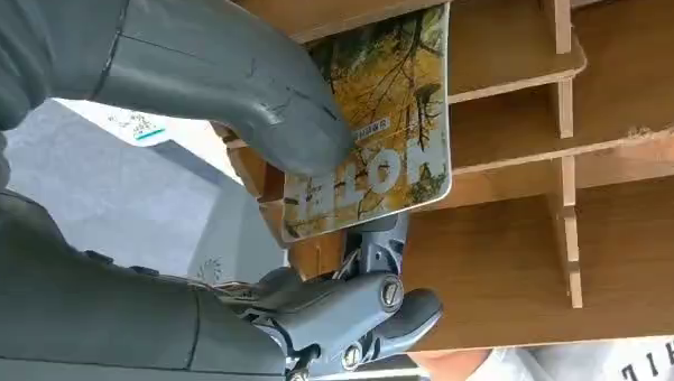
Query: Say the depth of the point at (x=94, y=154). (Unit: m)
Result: 1.749 meters
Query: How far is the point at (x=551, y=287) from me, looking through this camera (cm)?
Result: 21.3 centimeters
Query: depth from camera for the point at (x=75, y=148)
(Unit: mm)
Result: 1718 millimeters
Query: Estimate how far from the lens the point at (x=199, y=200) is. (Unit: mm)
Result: 2084 millimeters
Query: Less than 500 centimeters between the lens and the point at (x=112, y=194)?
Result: Yes
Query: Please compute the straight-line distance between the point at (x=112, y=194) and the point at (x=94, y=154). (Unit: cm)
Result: 33.4 centimeters
